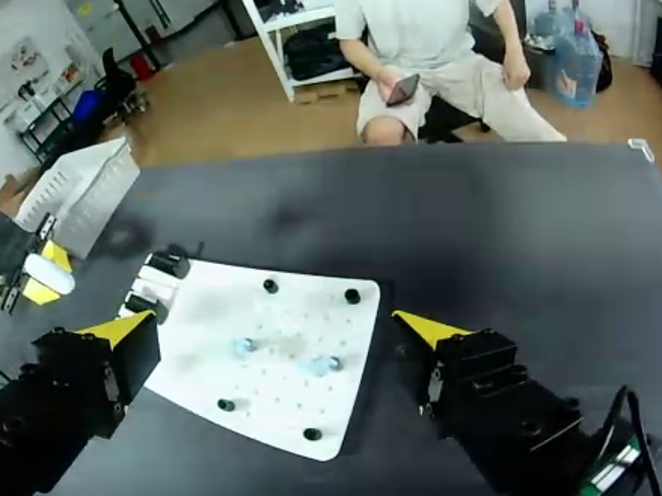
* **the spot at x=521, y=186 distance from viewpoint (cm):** 30.0
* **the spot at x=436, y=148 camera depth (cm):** 36.2
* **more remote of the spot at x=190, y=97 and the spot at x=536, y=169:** spot at x=190, y=97
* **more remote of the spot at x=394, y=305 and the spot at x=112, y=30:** spot at x=112, y=30
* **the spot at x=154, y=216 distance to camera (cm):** 43.7
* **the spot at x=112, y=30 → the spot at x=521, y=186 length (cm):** 546.9
